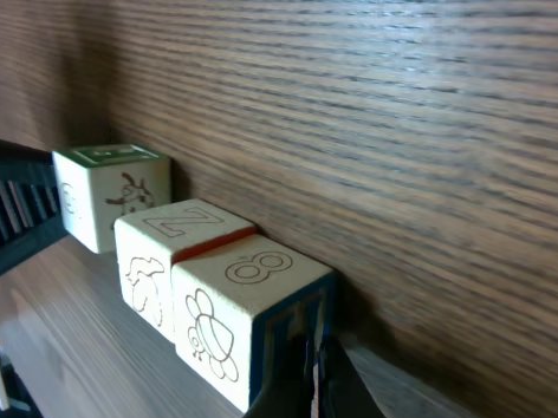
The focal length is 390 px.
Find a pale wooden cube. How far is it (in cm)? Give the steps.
Pixel: (112, 176)
Endpoints: (62, 204), (169, 188)
Apparent size = sqrt((169 - 62)^2 + (204 - 188)^2) = 108 px
Actual size ≈ 3.7 cm
Depth = focal length * actual size / apparent size = 390 * 3.7 / 108 = 13.4 cm
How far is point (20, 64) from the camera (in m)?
0.218
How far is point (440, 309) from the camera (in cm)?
8.4
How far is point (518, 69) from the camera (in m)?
0.064
